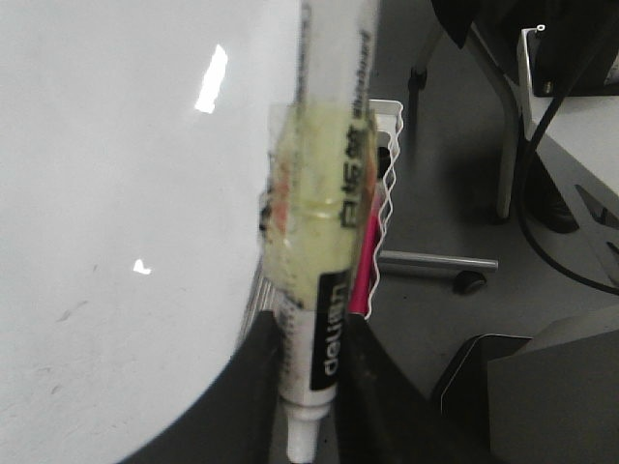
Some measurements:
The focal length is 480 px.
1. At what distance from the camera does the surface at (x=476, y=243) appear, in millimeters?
Depth: 1158 millimeters.
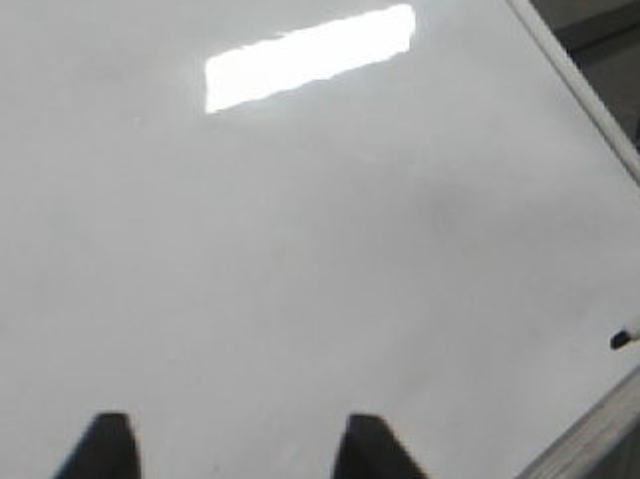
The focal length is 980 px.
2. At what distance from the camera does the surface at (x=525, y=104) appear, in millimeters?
Depth: 564 millimeters.
